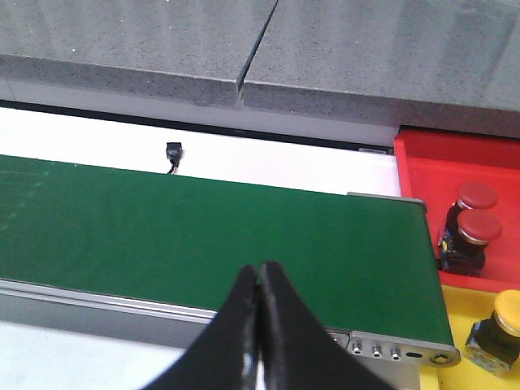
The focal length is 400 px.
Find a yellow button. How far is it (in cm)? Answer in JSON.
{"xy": [508, 300], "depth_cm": 31.3}
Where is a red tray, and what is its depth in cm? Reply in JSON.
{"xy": [435, 162], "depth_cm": 55.5}
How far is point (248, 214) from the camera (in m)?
0.386
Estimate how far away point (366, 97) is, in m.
0.509
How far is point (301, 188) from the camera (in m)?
0.515
